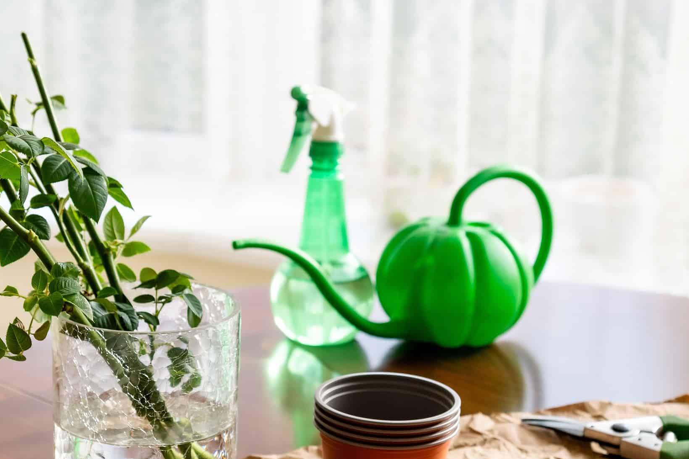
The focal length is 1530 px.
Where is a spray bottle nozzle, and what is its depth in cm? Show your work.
Pixel: (317, 114)
Endpoints: (283, 171), (331, 91)
Span in pixels = √((331 - 283)² + (171 - 91)²) = 93 px
True span ≈ 8.7 cm
Depth = focal length × true span / span in pixels = 1530 × 8.7 / 93 = 143.1 cm
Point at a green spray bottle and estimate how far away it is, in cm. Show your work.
Pixel: (320, 229)
Endpoints: (320, 86), (320, 343)
Span in pixels = 343 - 86 = 257 px
True span ≈ 24.7 cm
Depth = focal length × true span / span in pixels = 1530 × 24.7 / 257 = 147.0 cm
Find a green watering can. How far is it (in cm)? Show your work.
Pixel: (445, 274)
Endpoints: (235, 248), (550, 248)
Span in pixels = 550 - 235 = 315 px
True span ≈ 29.6 cm
Depth = focal length × true span / span in pixels = 1530 × 29.6 / 315 = 143.8 cm
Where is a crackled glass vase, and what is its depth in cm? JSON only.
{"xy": [146, 429], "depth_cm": 104.9}
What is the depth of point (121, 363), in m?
1.027
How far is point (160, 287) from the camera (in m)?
1.106
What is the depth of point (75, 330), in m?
1.032
